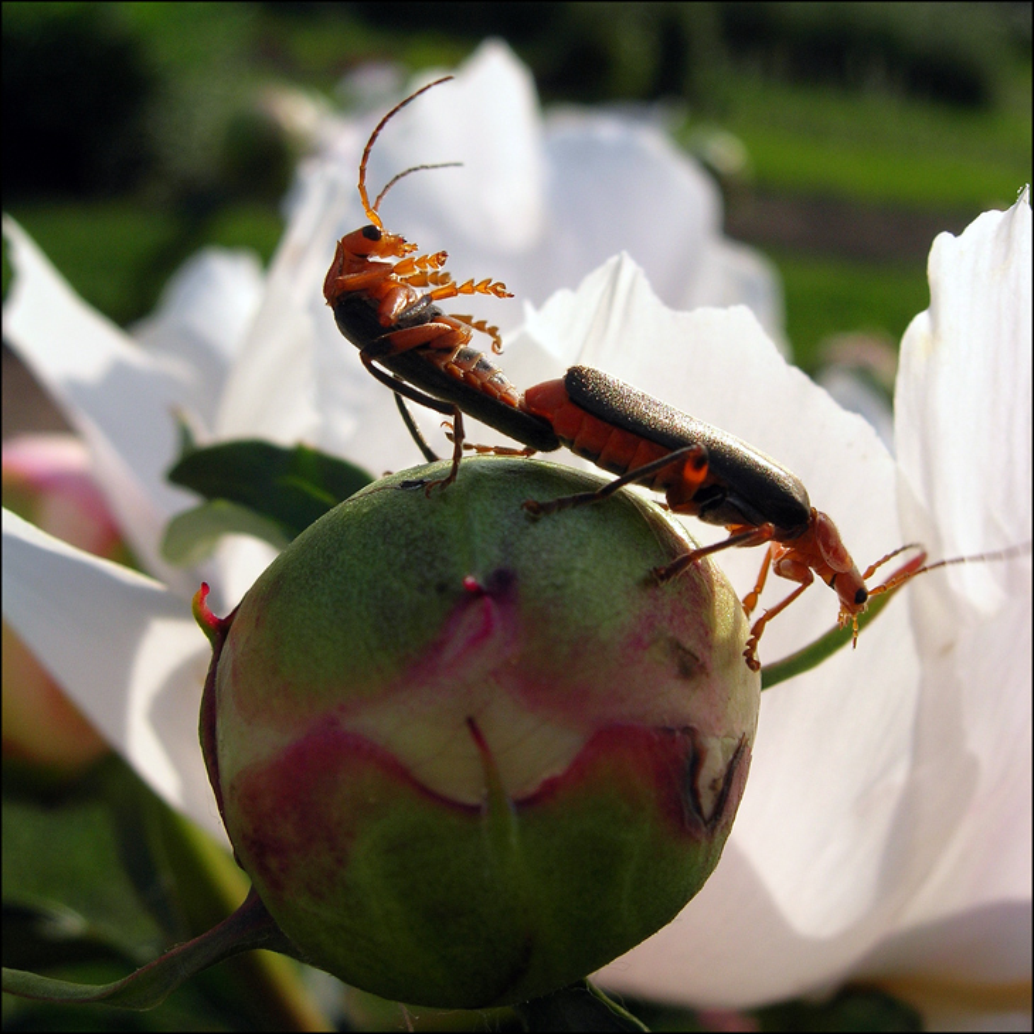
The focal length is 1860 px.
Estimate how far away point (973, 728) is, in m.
0.089
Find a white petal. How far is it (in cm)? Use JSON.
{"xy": [866, 771], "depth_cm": 8.8}
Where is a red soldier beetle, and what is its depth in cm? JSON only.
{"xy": [716, 490], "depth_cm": 7.2}
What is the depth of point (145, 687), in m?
0.098
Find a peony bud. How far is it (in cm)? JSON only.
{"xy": [479, 734], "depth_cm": 6.7}
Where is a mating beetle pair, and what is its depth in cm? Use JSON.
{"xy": [584, 422], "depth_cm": 7.4}
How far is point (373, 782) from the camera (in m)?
0.067
